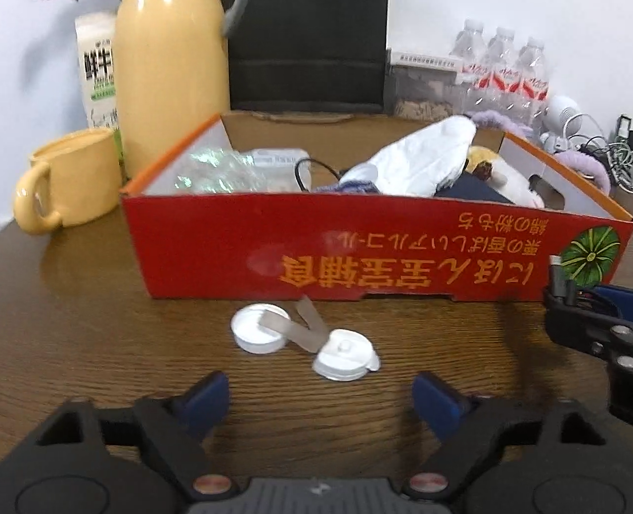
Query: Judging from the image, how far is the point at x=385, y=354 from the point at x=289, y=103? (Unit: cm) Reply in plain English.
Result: Somewhere around 41.5 cm.
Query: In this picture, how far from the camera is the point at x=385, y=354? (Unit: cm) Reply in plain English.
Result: 18.2 cm from the camera.
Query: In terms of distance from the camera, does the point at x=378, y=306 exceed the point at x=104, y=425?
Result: Yes.
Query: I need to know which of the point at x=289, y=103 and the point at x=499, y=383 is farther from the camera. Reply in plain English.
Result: I think the point at x=289, y=103.
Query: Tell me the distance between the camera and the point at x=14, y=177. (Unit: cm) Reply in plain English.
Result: Somewhere near 62.7 cm.
